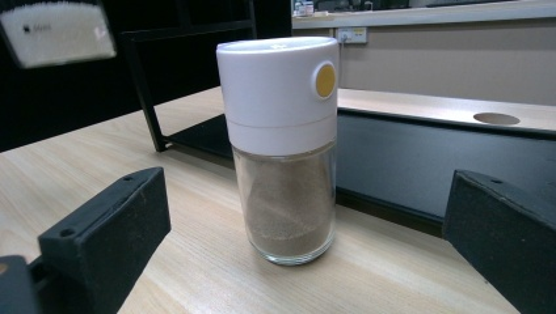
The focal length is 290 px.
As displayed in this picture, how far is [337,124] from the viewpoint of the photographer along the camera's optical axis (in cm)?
35.9

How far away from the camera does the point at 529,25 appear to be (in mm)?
1177

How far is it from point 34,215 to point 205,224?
162 millimetres

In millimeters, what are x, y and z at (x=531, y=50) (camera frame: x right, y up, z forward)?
(1076, 453, 1201)

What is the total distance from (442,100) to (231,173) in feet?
1.225

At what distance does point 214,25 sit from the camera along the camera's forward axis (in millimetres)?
376

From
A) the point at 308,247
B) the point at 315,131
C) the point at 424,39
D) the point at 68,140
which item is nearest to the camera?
the point at 315,131

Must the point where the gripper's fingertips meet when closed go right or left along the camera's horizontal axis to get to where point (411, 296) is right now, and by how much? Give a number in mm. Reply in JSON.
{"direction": "right", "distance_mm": 63}

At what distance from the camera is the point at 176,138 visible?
34.6 cm

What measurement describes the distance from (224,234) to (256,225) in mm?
51

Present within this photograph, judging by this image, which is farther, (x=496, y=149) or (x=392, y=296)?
(x=496, y=149)

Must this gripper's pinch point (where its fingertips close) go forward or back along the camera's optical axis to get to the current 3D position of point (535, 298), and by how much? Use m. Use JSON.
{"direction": "back", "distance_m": 0.048}

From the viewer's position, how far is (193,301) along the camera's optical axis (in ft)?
0.527

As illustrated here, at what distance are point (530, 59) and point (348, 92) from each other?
3.948 ft

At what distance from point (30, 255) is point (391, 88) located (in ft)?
5.513

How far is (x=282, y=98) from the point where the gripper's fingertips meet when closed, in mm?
35

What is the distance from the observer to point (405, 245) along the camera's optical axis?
7.27 inches

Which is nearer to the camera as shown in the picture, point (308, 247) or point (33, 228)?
point (308, 247)

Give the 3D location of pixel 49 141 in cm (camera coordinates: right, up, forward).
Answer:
(-34.0, 2.2, 42.1)

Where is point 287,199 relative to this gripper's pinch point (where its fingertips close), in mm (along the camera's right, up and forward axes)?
(-3, -16, 39)

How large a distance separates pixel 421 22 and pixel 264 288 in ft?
5.216

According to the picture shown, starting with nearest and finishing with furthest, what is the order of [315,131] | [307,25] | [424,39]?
[315,131] < [424,39] < [307,25]

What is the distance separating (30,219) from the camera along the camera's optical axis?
9.71 inches

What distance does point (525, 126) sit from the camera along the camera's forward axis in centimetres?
34.6

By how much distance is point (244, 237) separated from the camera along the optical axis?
0.206 m

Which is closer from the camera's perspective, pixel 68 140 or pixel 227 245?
pixel 227 245

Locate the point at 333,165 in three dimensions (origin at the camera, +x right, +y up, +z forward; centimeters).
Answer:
(3.2, -0.5, 16.3)
